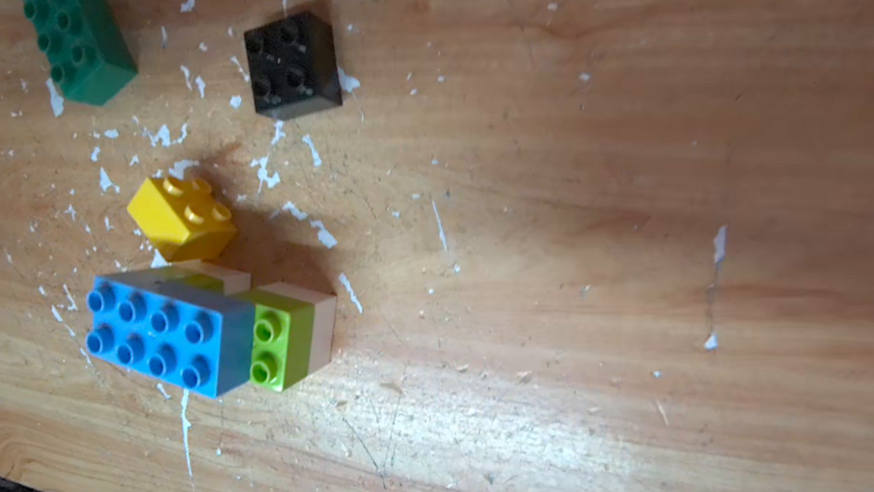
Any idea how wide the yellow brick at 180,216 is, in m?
0.034m
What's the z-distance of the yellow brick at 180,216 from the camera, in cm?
21.1cm
